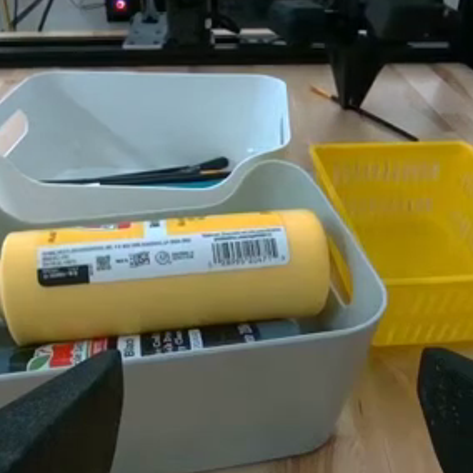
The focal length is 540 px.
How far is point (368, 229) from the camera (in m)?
0.389
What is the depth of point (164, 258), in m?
0.221
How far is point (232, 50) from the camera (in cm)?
68.2
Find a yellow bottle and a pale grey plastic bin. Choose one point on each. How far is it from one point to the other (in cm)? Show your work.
Yellow bottle: at (184, 272), depth ≈ 22.0 cm
Pale grey plastic bin: at (229, 405), depth ≈ 20.4 cm
Difference in the image plane ≈ 5.4 cm
Depth difference = 22.0 - 20.4 = 1.6 cm
Distance = √(difference in the image plane² + depth difference²) = √(5.4² + 1.6²) = 5.6 cm
